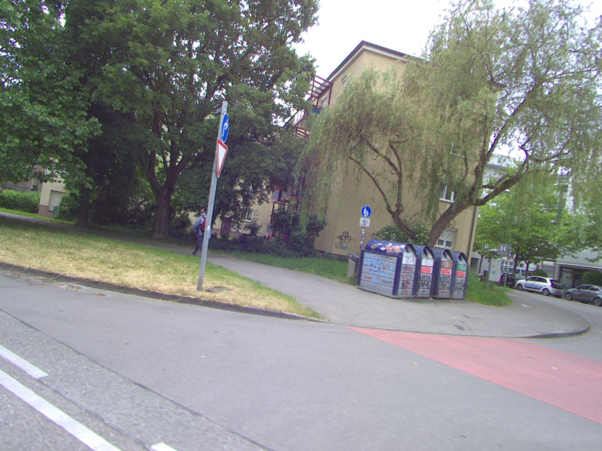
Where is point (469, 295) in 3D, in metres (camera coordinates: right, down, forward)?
(6.43, 2.59, 14.52)

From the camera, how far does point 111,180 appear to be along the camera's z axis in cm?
2619

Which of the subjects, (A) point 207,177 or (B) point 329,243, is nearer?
(A) point 207,177

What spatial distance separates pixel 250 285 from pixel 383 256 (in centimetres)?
463

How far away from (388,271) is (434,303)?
1.68m

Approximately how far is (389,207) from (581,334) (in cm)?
991

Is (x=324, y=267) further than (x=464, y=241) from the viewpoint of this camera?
No

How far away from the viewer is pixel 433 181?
1959 centimetres

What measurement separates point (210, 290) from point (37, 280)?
11.2ft

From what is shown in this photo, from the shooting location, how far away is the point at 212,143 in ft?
57.4

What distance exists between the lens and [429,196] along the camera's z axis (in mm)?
20130

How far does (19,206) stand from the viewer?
42.1 m

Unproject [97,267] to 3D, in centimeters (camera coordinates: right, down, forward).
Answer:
(-497, 99, 877)

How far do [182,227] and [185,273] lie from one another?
22.1 metres

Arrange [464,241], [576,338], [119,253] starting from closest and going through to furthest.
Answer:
[576,338] < [119,253] < [464,241]

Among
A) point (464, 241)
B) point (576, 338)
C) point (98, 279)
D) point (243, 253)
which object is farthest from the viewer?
point (464, 241)

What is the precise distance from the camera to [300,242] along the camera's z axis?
21.7 meters

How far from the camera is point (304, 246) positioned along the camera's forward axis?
21.8 m

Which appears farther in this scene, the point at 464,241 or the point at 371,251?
the point at 464,241

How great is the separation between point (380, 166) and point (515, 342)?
1593 centimetres

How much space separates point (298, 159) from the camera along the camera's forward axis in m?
16.6

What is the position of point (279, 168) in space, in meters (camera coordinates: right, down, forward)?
(-1.01, -2.49, 17.06)

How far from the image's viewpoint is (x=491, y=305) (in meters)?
13.9
